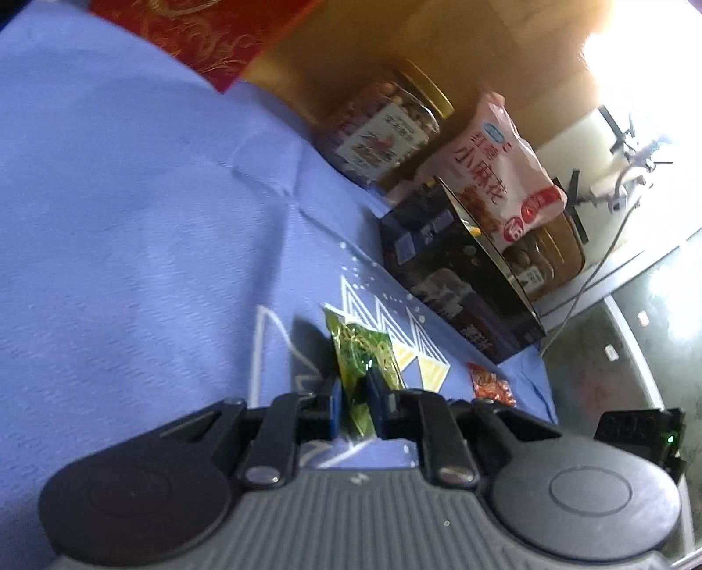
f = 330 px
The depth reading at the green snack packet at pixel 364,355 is 16.4 centimeters.
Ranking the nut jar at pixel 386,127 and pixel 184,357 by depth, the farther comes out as the nut jar at pixel 386,127.
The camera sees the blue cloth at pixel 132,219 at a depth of 11.8 centimeters.
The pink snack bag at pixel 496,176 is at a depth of 40.9 centimeters.
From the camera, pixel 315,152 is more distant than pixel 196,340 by 20.4 centimeters.
